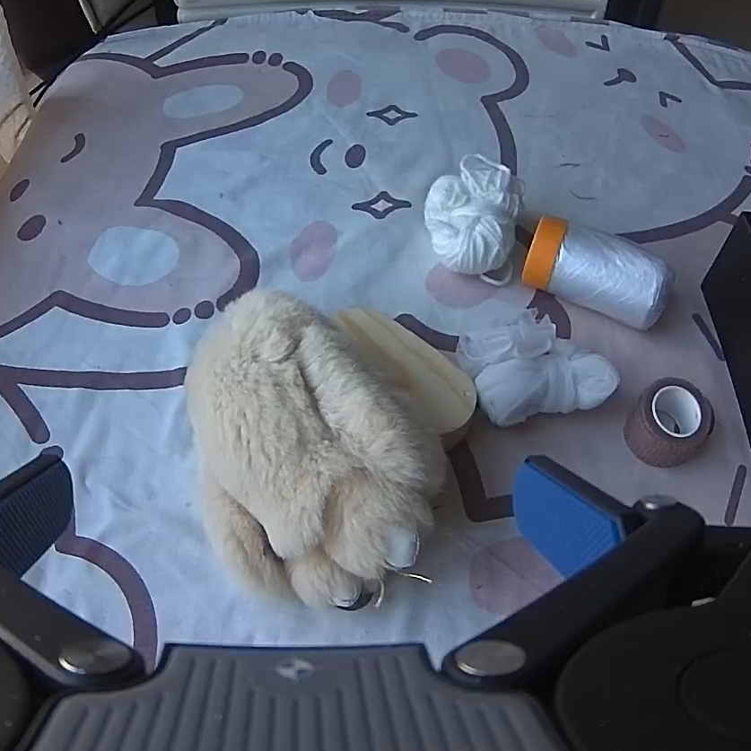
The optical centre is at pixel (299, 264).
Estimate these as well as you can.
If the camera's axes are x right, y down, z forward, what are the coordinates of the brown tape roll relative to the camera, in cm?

(19.9, 6.0, 31.1)

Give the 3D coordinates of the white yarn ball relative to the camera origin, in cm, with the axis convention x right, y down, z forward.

(10.4, -5.4, 37.4)

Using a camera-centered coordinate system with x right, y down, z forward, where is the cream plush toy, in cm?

(0.8, 5.8, 26.6)

